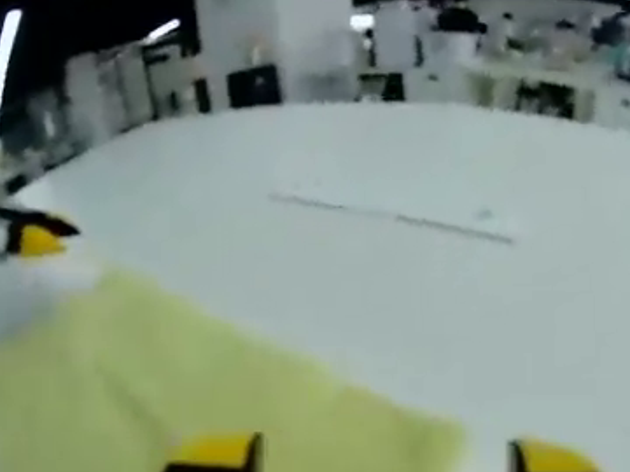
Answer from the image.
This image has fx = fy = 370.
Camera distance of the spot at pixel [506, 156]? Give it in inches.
19.1 in

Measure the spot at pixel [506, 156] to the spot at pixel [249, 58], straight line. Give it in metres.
2.600 m

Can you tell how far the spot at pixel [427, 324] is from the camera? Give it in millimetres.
223 mm

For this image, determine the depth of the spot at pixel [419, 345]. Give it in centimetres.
20.8 cm

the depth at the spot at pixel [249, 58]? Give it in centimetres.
260.5 cm

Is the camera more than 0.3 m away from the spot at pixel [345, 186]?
Yep

